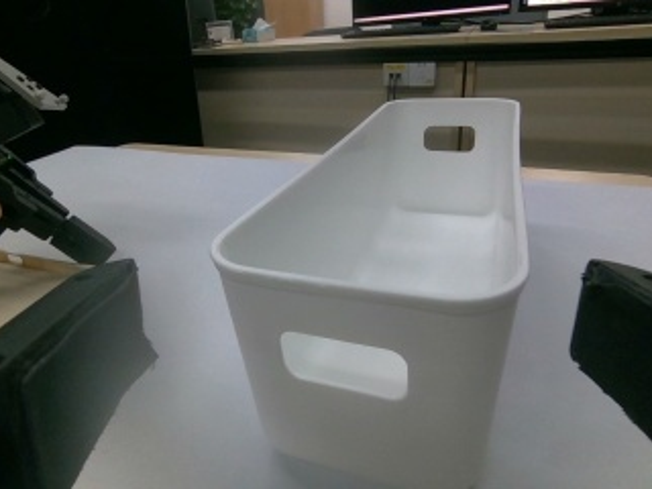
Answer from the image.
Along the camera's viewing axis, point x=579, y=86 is 52.9 inches out.
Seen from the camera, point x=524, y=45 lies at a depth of 40.6 inches.
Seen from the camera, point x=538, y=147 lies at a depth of 57.6 inches.
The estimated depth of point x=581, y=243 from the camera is 12.9 inches.
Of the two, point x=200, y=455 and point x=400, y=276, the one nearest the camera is point x=200, y=455.
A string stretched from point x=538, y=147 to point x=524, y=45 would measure 20.1 inches.
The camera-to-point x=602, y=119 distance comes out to 53.7 inches.
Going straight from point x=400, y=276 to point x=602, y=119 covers 54.6 inches.
